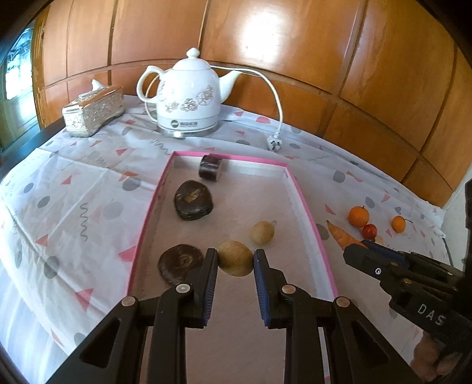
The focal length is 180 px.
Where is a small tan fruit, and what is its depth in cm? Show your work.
Pixel: (262, 232)
Edge pixels: (252, 240), (272, 225)
Span in the image = sqrt((272 - 252)^2 + (240 - 225)^2) = 25 px
True span: about 2.7 cm
Distance from the camera = focal length * true span / span in the image = 180 * 2.7 / 25 = 19.4 cm
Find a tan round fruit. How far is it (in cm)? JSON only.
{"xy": [236, 258], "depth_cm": 11.5}
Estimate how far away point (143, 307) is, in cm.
6.7
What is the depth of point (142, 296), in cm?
13.8
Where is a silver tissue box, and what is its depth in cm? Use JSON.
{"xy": [93, 111], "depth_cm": 30.4}
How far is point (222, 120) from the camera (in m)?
0.447
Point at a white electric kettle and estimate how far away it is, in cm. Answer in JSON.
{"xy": [189, 97], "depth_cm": 29.8}
